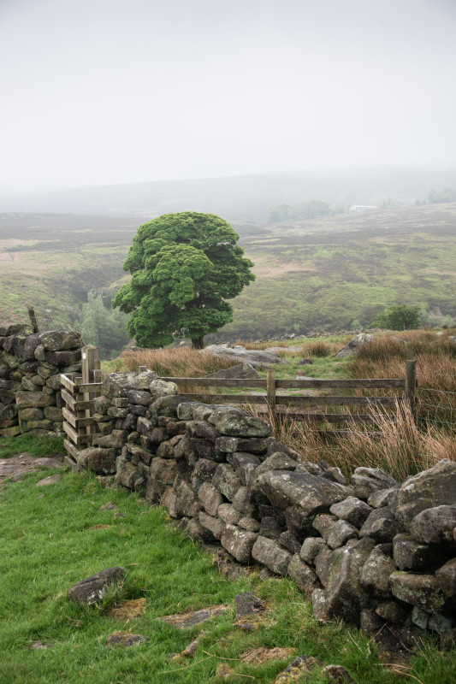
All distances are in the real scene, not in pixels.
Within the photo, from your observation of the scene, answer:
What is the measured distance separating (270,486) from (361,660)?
1.84m

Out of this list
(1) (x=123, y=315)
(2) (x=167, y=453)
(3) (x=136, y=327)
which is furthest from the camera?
(1) (x=123, y=315)

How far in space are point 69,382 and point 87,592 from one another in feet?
19.0

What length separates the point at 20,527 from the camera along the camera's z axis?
6.52 m

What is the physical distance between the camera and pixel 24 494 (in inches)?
314

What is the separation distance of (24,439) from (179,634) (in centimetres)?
911

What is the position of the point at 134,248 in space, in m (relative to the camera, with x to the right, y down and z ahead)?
(-5.93, -5.96, 30.25)

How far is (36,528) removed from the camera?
6.45 m

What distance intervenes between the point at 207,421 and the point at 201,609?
7.74 feet

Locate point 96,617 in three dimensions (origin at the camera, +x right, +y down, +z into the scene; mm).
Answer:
(-1160, 2429, 4188)

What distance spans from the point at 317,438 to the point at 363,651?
15.0 feet

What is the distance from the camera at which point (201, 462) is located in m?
6.00

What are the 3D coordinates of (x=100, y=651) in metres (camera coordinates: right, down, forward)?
(-0.99, 2.40, 3.68)

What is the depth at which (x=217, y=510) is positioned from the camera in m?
5.54

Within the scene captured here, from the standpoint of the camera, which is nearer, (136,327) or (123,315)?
(136,327)

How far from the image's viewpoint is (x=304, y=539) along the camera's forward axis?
14.2ft

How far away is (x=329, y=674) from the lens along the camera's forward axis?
2.87 metres

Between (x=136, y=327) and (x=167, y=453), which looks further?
(x=136, y=327)

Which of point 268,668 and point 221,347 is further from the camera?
point 221,347

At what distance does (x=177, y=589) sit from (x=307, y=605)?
1512 mm

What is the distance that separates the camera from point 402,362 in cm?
1329

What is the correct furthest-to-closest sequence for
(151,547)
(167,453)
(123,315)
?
(123,315)
(167,453)
(151,547)

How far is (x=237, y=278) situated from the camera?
2938 cm
